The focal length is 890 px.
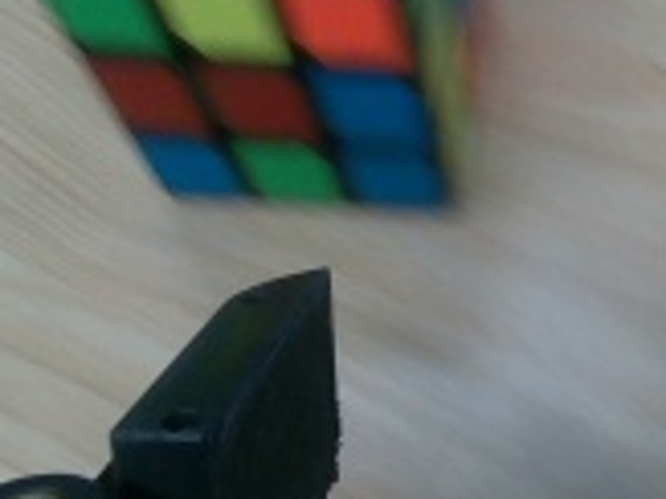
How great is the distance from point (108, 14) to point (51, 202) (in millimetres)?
55

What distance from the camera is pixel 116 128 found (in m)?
0.189

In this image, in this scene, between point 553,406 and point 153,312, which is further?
point 153,312

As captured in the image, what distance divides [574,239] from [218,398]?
3.70 inches

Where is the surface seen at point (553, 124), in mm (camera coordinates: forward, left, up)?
(167, -42, 24)

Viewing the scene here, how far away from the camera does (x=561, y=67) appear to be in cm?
17.4

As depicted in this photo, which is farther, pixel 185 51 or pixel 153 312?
pixel 153 312

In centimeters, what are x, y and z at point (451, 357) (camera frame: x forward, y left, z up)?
(14.5, -2.0, -1.8)

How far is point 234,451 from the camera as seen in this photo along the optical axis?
0.072 metres

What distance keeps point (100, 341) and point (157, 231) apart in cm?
2.3

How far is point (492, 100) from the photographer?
173mm

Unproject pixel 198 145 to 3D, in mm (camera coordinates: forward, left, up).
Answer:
(159, 22, 17)

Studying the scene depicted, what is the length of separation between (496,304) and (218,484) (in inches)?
3.44

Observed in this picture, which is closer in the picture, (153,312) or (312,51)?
(312,51)

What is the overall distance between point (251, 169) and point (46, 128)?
5.4 centimetres

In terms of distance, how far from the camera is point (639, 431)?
131 mm

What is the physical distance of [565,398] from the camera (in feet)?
0.447

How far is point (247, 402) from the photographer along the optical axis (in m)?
0.075

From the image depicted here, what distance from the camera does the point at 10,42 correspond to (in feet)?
0.688

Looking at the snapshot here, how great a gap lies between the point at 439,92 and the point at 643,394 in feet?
0.189

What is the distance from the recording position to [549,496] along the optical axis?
0.128 m
